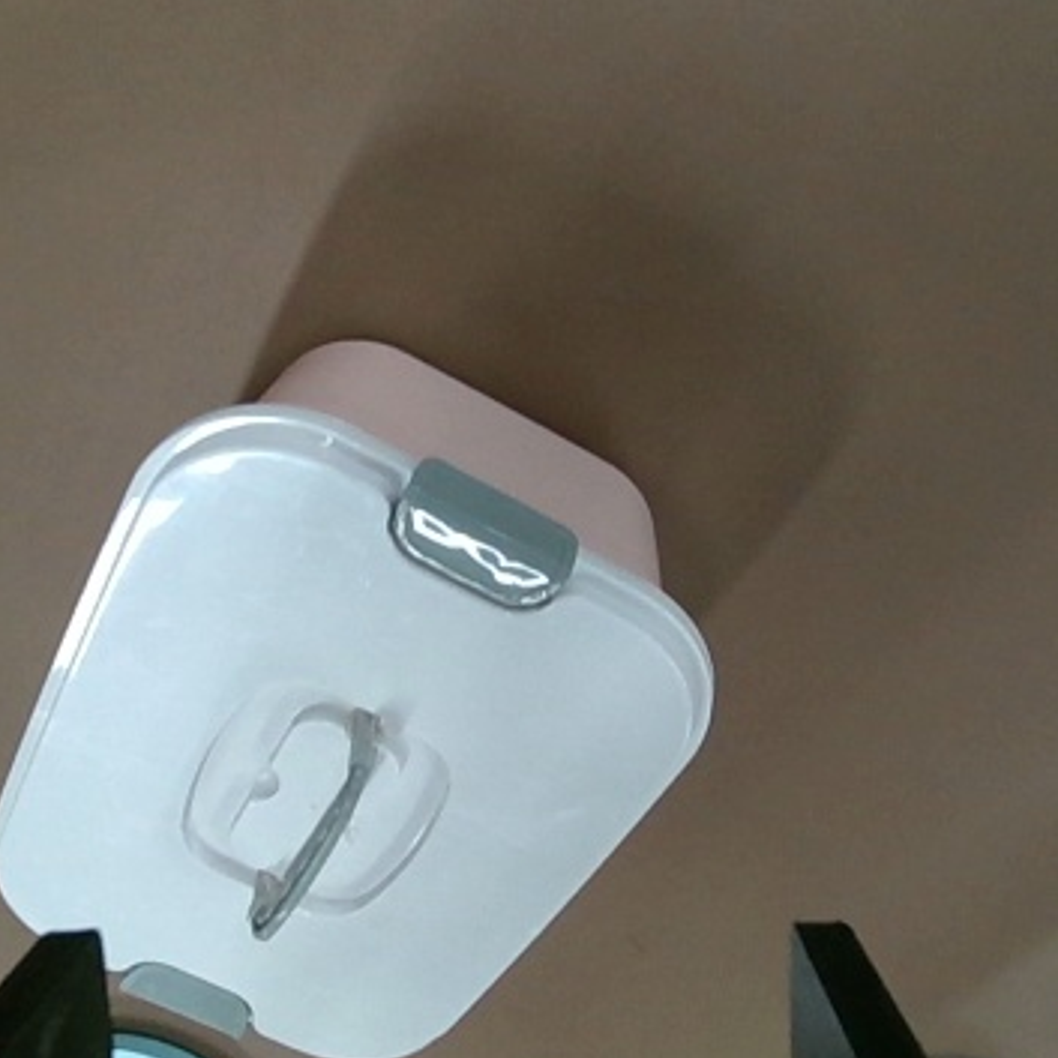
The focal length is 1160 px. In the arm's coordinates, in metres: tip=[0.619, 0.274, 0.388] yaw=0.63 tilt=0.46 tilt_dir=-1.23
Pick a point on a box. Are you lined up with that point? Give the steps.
Box: at (352, 759)
Going straight down, the gripper lands at: (616, 189)
Gap right in the image ≈ -0.089 m
Gap up in the image ≈ -0.184 m
Image right, in the arm's axes = (cos(yaw), sin(yaw)) = (cos(0.63), sin(0.63)) = (0.808, 0.589)
Image up, in the arm's axes = (-sin(yaw), cos(yaw)) = (-0.589, 0.808)
Move = gap right * image right + gap up * image up = -0.089 * (0.808, 0.589) + (-0.184) * (-0.589, 0.808) = (0.036, -0.201) m
Target = tip + move = (0.619, 0.274) + (0.036, -0.201) = (0.655, 0.073) m
Distance to move = sqrt(0.036^2 + (-0.201)^2) = 0.204 m
Lined up (within 0.02 m)? 0.204 >= 0.02, so no
